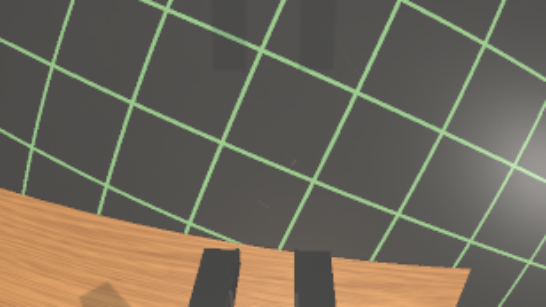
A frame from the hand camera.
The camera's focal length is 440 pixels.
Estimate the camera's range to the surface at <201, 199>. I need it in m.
0.214 m
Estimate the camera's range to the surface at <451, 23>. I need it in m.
0.181 m
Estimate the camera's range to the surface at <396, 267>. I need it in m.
0.222 m
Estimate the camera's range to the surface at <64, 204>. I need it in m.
0.219 m
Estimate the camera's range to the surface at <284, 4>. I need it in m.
0.182 m
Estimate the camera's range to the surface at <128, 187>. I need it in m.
0.214 m
